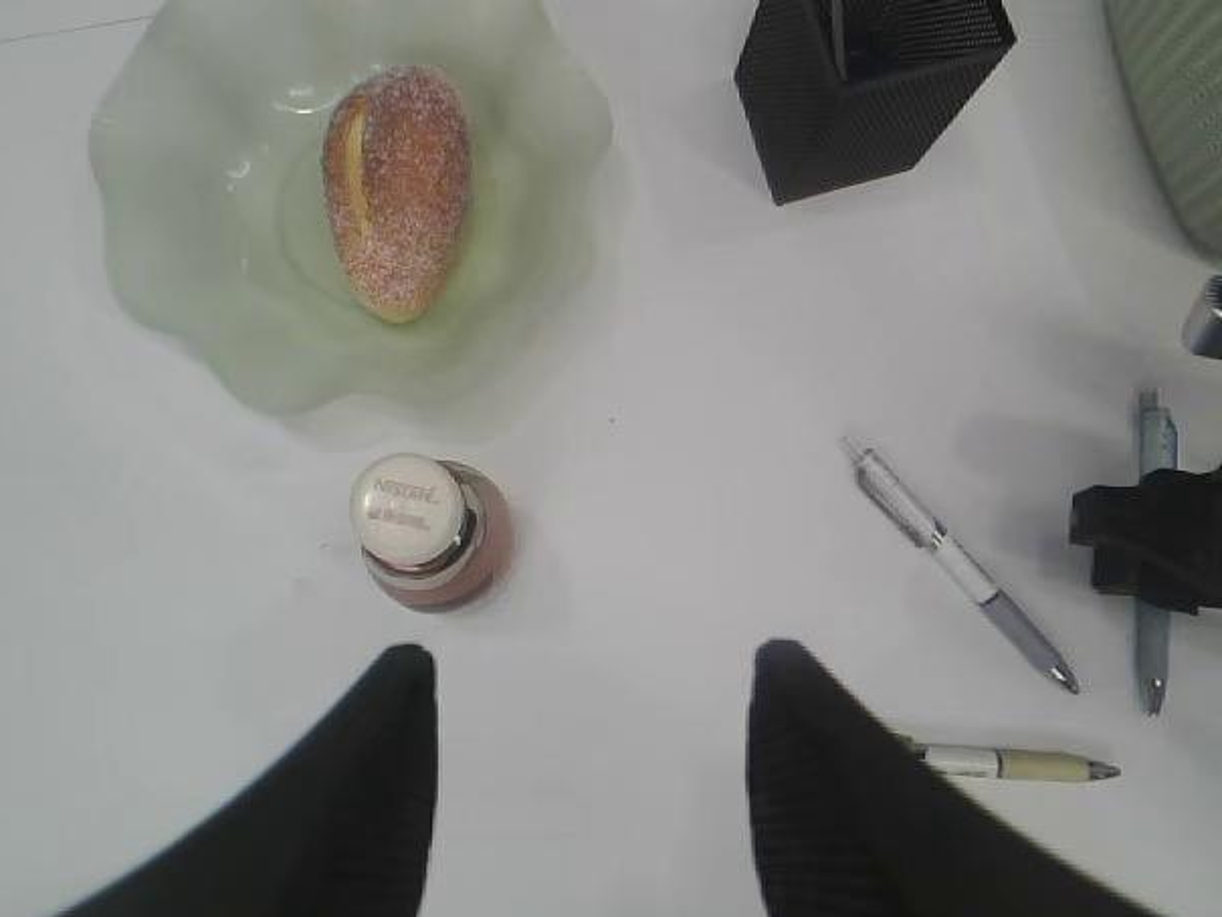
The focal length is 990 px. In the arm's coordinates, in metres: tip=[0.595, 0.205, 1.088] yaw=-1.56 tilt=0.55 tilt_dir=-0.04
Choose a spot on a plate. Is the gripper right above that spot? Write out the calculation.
Plate: pixel (209, 126)
Spot straight below the gripper: (558, 652)
Gap right in the image ≈ -0.163 m
Gap up in the image ≈ 0.235 m
Image right, in the arm's axes = (cos(yaw), sin(yaw)) = (cos(-1.56), sin(-1.56)) = (0.011, -1.000)
Image up, in the arm's axes = (-sin(yaw), cos(yaw)) = (1.000, 0.011)
Move = gap right × image right + gap up × image up = -0.163 × (0.011, -1.000) + 0.235 × (1.000, 0.011) = (0.233, 0.166) m
Target = tip + move = (0.595, 0.205) + (0.233, 0.166) = (0.828, 0.371) m
Length of the move = √(0.233² + 0.166²) = 0.286 m
Lined up (within 0.02 m)? 0.286 ≥ 0.02, so no
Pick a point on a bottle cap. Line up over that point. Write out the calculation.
Bottle cap: pixel (406, 503)
Spot straight below the gripper: (558, 652)
Gap right in the image ≈ -0.047 m
Gap up in the image ≈ 0.045 m
Image right, in the arm's axes = (cos(yaw), sin(yaw)) = (cos(-1.56), sin(-1.56)) = (0.011, -1.000)
Image up, in the arm's axes = (-sin(yaw), cos(yaw)) = (1.000, 0.011)
Move = gap right × image right + gap up × image up = -0.047 × (0.011, -1.000) + 0.045 × (1.000, 0.011) = (0.044, 0.047) m
Target = tip + move = (0.595, 0.205) + (0.044, 0.047) = (0.639, 0.252) m
Length of the move = √(0.044² + 0.047²) = 0.064 m
Lined up to begin with (within 0.02 m)? 0.064 ≥ 0.02, so no
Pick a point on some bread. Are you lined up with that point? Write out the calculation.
Bread: pixel (398, 162)
Spot straight below the gripper: (558, 652)
Gap right in the image ≈ -0.070 m
Gap up in the image ≈ 0.199 m
Image right, in the arm's axes = (cos(yaw), sin(yaw)) = (cos(-1.56), sin(-1.56)) = (0.011, -1.000)
Image up, in the arm's axes = (-sin(yaw), cos(yaw)) = (1.000, 0.011)
Move = gap right × image right + gap up × image up = -0.070 × (0.011, -1.000) + 0.199 × (1.000, 0.011) = (0.198, 0.072) m
Target = tip + move = (0.595, 0.205) + (0.198, 0.072) = (0.793, 0.277) m
Length of the move = √(0.198² + 0.072²) = 0.211 m
Lined up (within 0.02 m)? 0.211 ≥ 0.02, so no
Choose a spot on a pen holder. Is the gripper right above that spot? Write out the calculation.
Pen holder: pixel (829, 126)
Spot straight below the gripper: (558, 652)
Gap right in the image ≈ 0.105 m
Gap up in the image ≈ 0.213 m
Image right, in the arm's axes = (cos(yaw), sin(yaw)) = (cos(-1.56), sin(-1.56)) = (0.011, -1.000)
Image up, in the arm's axes = (-sin(yaw), cos(yaw)) = (1.000, 0.011)
Move = gap right × image right + gap up × image up = 0.105 × (0.011, -1.000) + 0.213 × (1.000, 0.011) = (0.214, -0.103) m
Target = tip + move = (0.595, 0.205) + (0.214, -0.103) = (0.809, 0.102) m
Length of the move = √(0.214² + (-0.103)²) = 0.237 m
Lined up (within 0.02 m)? 0.237 ≥ 0.02, so no
